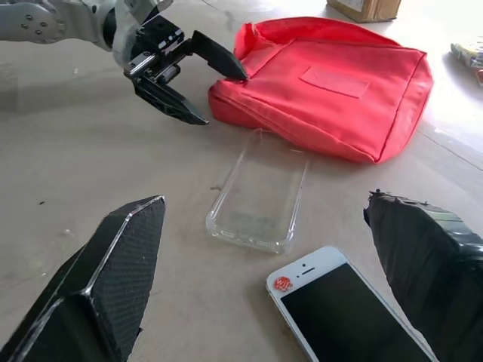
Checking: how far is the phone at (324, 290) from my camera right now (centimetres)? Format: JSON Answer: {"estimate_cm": 17.6}
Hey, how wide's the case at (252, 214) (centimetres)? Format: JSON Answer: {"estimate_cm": 6.4}
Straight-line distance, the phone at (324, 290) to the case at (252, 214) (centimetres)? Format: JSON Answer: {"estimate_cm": 7.6}
